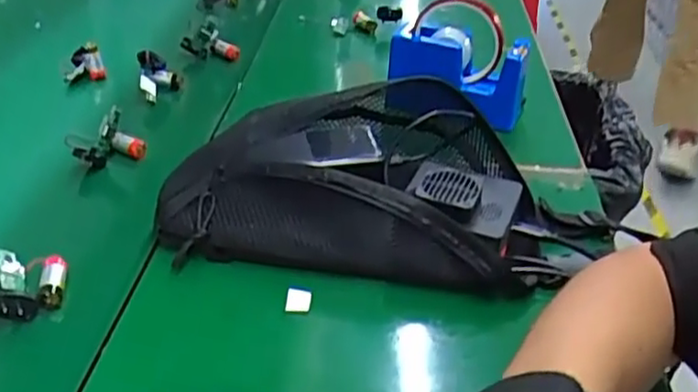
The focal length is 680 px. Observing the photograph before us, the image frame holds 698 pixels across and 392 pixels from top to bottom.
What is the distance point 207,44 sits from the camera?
2.565ft

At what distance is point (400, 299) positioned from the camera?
475 millimetres

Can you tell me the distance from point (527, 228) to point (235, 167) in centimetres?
21.2

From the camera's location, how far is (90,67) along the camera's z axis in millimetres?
730

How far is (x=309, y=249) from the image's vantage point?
474mm

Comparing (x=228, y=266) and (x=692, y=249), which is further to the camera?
(x=228, y=266)

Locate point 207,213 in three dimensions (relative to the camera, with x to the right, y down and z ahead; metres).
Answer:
(-0.102, 0.013, 0.492)

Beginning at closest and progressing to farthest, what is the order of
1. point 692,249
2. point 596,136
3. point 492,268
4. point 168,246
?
1. point 692,249
2. point 492,268
3. point 168,246
4. point 596,136

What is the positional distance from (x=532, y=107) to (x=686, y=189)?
148.8cm

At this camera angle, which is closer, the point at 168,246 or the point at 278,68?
the point at 168,246

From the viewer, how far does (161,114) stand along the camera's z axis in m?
0.734

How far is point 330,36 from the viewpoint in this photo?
0.858 metres

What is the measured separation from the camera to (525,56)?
0.639 meters

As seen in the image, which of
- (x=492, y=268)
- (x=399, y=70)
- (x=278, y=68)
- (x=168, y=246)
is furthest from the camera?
(x=278, y=68)

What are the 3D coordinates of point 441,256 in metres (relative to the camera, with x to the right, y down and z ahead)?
(0.062, 0.041, 0.454)

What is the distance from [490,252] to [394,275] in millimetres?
68

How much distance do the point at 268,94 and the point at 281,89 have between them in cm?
2.4

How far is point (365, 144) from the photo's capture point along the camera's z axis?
55.9 cm

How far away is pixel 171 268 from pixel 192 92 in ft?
1.364

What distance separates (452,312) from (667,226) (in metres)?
1.665

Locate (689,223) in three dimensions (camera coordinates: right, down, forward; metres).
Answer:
(0.981, 0.081, 1.961)

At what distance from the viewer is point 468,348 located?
42.5 cm

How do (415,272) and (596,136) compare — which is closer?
(415,272)
